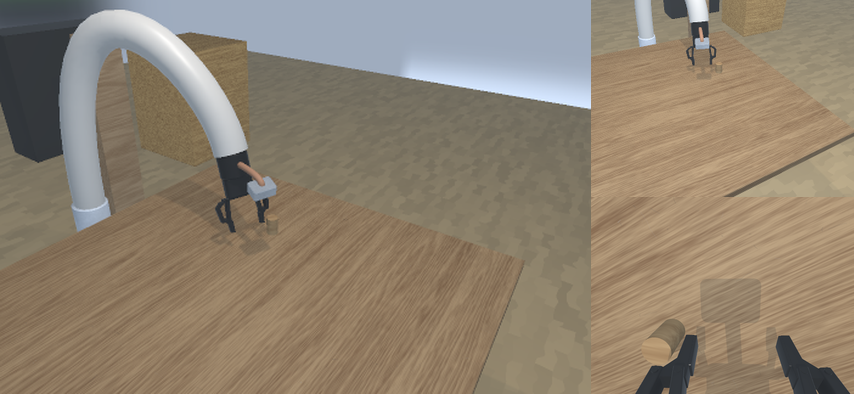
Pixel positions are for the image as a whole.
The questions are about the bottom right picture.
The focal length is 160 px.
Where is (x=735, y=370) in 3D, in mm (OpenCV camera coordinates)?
(16, 91, 198)

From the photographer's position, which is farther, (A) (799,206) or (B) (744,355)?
(B) (744,355)

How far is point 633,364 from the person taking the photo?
207 mm

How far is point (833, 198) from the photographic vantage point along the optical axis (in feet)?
0.475

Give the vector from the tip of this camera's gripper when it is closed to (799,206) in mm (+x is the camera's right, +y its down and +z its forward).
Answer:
(58, -120, 12)

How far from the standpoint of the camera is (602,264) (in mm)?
176

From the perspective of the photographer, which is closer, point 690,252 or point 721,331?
point 690,252

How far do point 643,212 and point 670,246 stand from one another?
41 millimetres

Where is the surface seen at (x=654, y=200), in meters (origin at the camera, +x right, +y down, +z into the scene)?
(-0.065, -0.091, 0.156)

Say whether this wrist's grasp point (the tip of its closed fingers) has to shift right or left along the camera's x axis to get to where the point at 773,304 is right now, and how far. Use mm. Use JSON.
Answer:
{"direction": "right", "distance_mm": 42}

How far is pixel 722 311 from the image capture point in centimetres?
18.0

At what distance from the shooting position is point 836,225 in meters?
0.150

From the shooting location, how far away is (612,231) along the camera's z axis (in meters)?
0.167

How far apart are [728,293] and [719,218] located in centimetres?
7.4

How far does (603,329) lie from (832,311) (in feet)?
0.859

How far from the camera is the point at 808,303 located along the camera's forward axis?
17.0 centimetres

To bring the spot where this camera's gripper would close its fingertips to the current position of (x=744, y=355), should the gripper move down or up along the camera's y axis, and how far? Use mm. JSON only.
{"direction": "down", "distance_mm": 33}

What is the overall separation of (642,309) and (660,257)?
2.51 inches

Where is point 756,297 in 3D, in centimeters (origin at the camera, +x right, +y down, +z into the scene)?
(3.6, 0.2, 17.3)

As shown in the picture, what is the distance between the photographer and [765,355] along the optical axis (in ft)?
0.622

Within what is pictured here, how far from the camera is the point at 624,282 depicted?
0.180 m

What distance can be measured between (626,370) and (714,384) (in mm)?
115

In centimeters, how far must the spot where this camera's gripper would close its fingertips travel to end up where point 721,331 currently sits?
5.2
